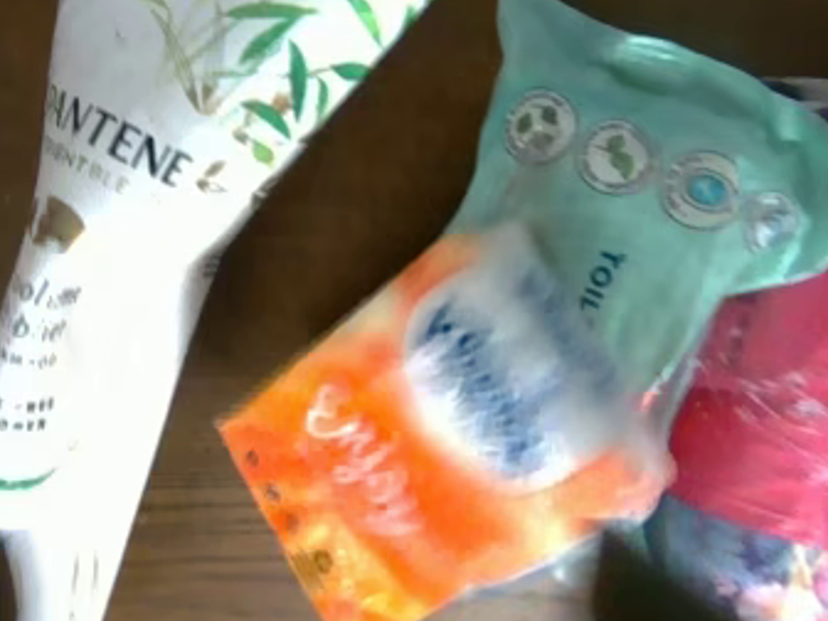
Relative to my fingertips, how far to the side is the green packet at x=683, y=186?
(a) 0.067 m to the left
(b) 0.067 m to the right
b
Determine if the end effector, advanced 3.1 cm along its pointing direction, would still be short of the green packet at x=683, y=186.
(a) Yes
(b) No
a
